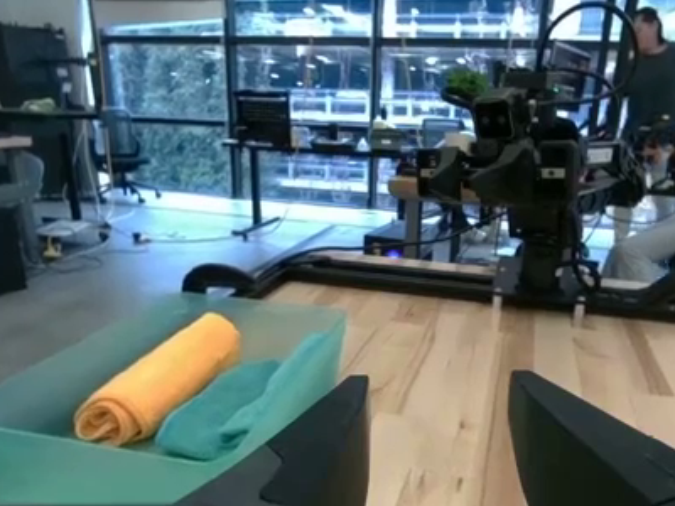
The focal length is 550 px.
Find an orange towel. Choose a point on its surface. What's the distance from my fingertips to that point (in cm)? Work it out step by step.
Where the fingertips would meet: pixel (436, 398), depth ≈ 11.0 cm
Orange towel: pixel (120, 415), depth ≈ 35.8 cm
Ahead = object depth − fingertip depth = 35.8 − 11.0 = 24.8 cm
Right of the fingertips ≈ -18.5 cm
Down from the fingertips ≈ 5.5 cm
Total distance = √(ahead² + right² + down²) = √(24.8² + (-18.5)² + 5.5²) = 31.4 cm
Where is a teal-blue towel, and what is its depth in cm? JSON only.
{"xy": [191, 437], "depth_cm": 35.5}
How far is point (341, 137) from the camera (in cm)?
328.1
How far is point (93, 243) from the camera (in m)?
3.074
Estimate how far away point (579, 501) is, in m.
0.075
